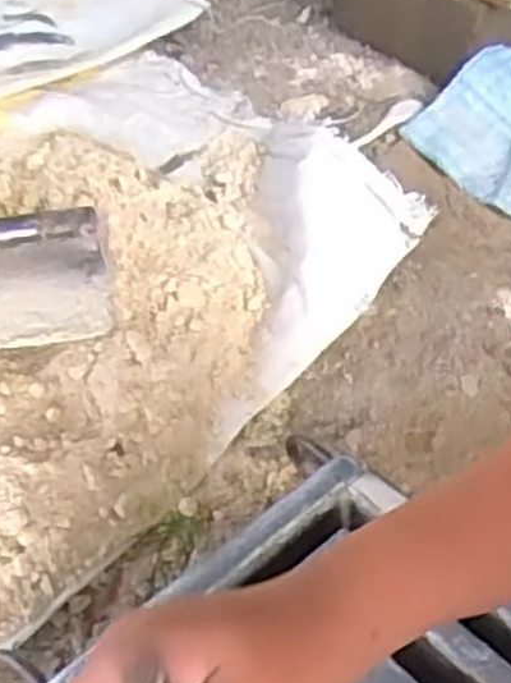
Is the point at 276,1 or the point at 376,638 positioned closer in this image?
the point at 376,638

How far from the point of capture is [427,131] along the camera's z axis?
38.08 inches

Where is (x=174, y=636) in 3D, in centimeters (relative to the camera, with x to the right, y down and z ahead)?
(-2.8, 10.2, 31.3)

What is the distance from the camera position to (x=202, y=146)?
37.47 inches

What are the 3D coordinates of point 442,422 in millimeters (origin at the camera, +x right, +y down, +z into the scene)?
(148, 65, 722)

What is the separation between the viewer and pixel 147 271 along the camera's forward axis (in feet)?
2.63

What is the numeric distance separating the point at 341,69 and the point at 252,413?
49.6 cm

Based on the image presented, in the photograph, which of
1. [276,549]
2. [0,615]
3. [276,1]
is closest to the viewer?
[276,549]

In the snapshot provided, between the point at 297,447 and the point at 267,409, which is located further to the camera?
the point at 267,409

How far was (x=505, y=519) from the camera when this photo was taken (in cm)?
36.6

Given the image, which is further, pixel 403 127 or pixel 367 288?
pixel 403 127

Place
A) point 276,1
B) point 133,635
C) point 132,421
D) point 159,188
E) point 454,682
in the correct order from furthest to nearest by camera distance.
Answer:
1. point 276,1
2. point 159,188
3. point 132,421
4. point 454,682
5. point 133,635

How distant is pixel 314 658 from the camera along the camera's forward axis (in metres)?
0.33

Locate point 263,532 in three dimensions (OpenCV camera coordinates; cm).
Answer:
(0.5, 11.1, 52.5)

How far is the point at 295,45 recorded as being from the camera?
1.10 metres

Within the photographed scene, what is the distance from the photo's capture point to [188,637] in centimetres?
31.2

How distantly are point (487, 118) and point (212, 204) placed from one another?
0.31 metres

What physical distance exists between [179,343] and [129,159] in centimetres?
26.7

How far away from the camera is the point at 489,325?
80.3 centimetres

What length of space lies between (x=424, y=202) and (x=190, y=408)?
1.112 feet

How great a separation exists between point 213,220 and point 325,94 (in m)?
0.25

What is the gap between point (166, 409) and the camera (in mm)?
710

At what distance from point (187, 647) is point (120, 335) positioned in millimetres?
454
